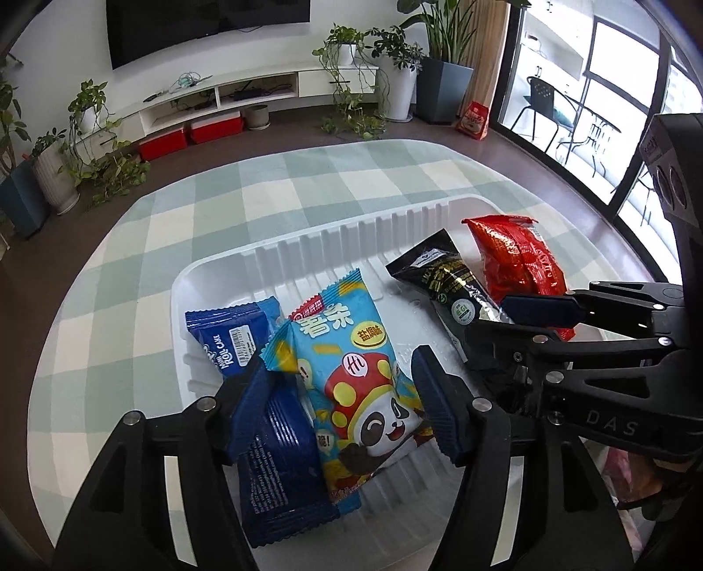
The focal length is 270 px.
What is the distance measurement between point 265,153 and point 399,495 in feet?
4.907

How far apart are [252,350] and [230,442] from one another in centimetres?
6.6

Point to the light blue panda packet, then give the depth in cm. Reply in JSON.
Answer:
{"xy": [351, 373], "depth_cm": 10.9}

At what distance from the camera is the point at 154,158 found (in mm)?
1322

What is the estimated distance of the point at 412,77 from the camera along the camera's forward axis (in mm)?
1423

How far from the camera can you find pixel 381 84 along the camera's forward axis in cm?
147.9

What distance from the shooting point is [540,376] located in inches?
3.08

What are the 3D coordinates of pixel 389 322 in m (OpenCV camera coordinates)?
(0.031, 0.026, 0.175)

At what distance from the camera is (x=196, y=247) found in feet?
0.699

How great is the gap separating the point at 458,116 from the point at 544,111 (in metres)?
0.891

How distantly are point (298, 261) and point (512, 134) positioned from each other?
2.568m

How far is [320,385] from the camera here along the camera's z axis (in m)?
0.104

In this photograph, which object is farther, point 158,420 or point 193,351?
point 193,351

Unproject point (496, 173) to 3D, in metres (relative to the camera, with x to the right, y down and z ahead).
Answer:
(0.217, -0.154, 0.319)

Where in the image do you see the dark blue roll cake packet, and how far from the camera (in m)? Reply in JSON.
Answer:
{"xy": [288, 461], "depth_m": 0.097}

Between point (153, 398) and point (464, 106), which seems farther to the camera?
point (464, 106)

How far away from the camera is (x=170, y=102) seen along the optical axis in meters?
1.220

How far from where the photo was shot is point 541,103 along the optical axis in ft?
4.977

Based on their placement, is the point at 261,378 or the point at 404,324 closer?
the point at 261,378
